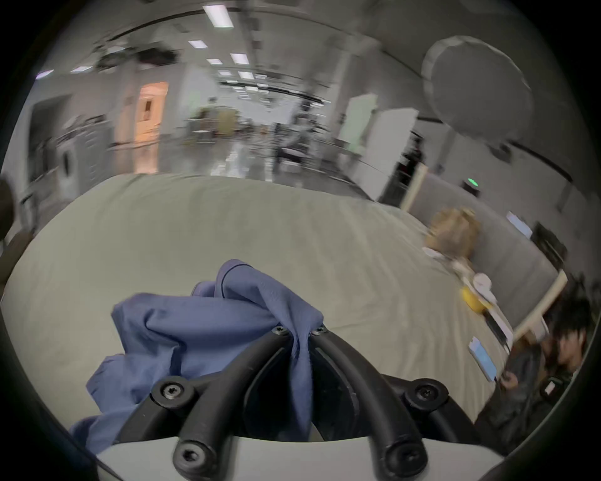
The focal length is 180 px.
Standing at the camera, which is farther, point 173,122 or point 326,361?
point 173,122

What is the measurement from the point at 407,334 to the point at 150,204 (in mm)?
823

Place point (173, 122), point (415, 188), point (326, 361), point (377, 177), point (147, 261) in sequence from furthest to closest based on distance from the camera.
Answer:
point (173, 122)
point (377, 177)
point (415, 188)
point (147, 261)
point (326, 361)

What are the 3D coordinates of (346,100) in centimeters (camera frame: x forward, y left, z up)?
(438.5, -146.7, 443.7)

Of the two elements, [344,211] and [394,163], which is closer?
[344,211]

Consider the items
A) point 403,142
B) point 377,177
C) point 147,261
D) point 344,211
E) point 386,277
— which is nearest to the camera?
point 147,261

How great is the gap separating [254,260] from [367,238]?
434 millimetres

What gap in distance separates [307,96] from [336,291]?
7.488 metres

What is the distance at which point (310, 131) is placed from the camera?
11.909 ft

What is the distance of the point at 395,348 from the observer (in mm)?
278

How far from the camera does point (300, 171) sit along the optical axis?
12.024 ft

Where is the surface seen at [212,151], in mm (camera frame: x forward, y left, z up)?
(3714, 2172, 2214)

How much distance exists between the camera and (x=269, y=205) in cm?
65.2

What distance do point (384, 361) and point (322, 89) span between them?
7.931 meters

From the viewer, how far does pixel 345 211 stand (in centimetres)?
81.0

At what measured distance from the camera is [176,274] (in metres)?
0.292

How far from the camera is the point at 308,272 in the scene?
0.406m

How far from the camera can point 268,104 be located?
17.237 ft

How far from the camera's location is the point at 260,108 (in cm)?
527.2

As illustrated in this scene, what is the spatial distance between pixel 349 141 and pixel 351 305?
401.7cm

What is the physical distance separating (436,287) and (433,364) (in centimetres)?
31.8

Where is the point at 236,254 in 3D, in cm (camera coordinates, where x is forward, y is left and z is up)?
(38.9, 14.7, -3.0)

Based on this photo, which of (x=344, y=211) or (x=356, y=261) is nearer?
(x=356, y=261)
